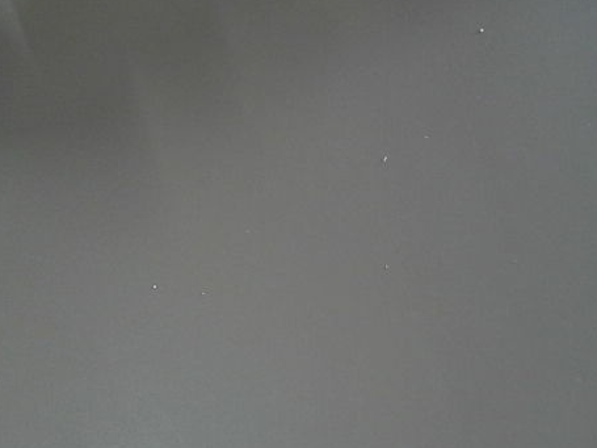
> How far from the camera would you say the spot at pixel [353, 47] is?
0.358m
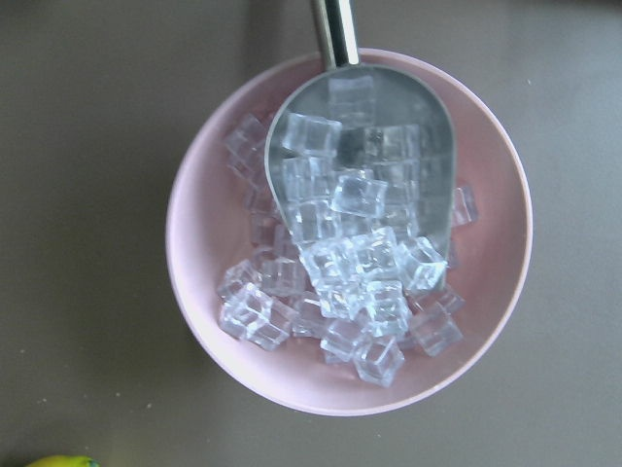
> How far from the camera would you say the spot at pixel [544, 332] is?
0.365m
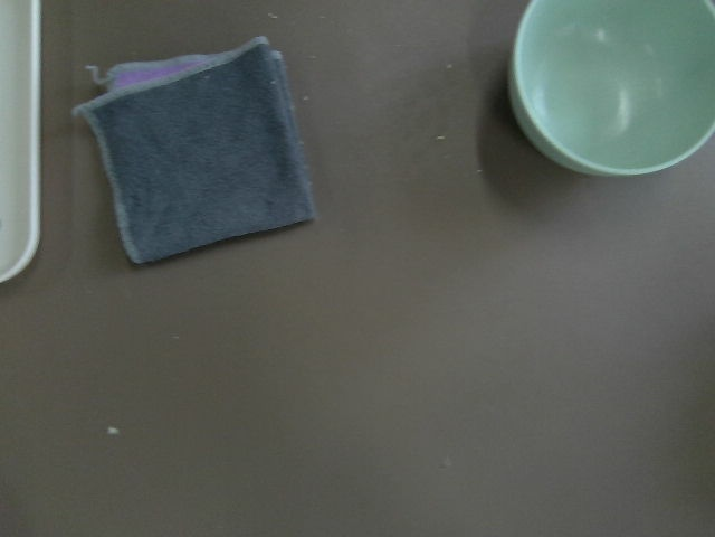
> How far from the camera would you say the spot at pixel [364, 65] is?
0.360m
